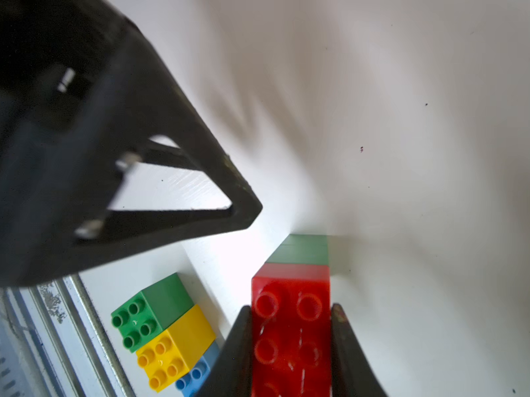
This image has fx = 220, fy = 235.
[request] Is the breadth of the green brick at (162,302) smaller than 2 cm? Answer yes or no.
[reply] no
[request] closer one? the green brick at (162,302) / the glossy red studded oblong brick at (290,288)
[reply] the glossy red studded oblong brick
